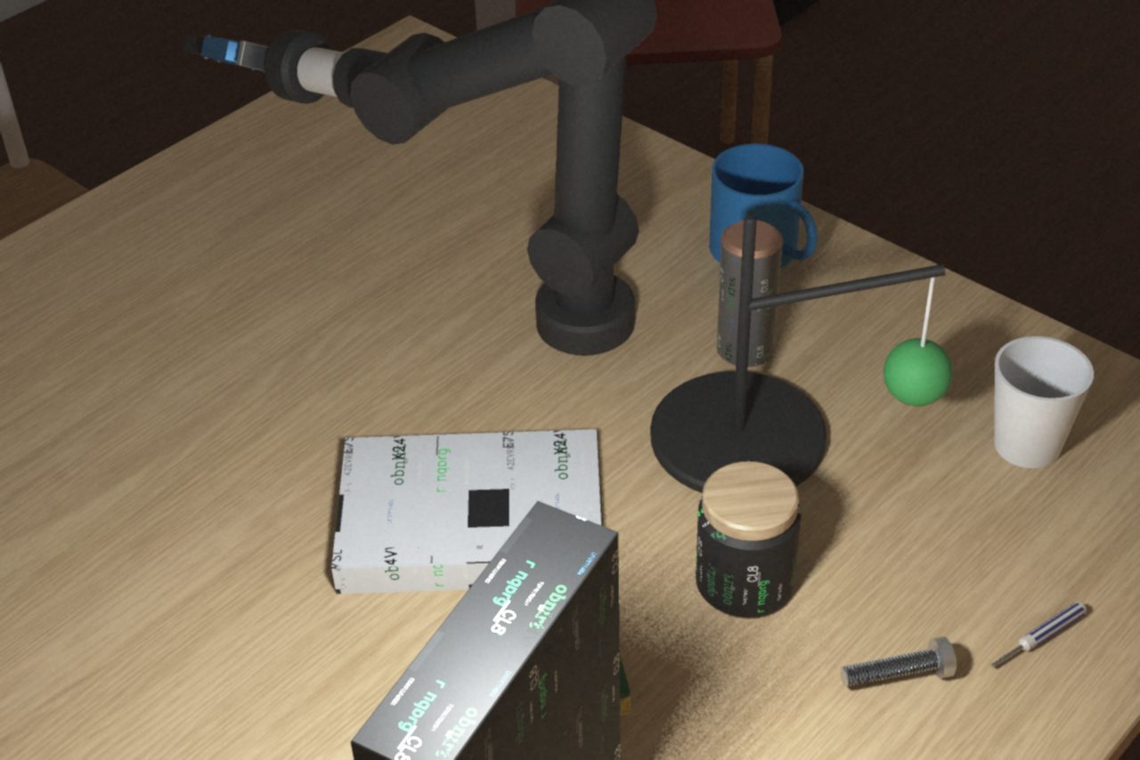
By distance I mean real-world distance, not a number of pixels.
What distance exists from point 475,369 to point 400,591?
0.269 m

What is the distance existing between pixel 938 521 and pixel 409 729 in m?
0.644

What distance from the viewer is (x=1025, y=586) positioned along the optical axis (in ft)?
4.398

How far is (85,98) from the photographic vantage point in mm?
3555

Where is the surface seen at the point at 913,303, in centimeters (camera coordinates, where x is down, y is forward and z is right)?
(-7.2, 160.1, 32.5)

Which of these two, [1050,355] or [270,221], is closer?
[1050,355]

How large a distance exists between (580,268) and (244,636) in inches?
16.98

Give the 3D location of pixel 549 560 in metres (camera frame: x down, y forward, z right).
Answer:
(0.104, 0.970, -0.012)

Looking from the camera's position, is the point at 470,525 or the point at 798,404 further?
the point at 798,404

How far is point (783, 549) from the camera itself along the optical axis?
127.5 cm

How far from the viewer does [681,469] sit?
1427 mm

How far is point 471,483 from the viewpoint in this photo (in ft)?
4.579

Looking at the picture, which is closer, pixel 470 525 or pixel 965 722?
pixel 965 722

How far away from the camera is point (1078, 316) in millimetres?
2953

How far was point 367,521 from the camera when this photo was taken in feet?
4.486

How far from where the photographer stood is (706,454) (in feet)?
4.722

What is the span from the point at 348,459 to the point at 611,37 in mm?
412
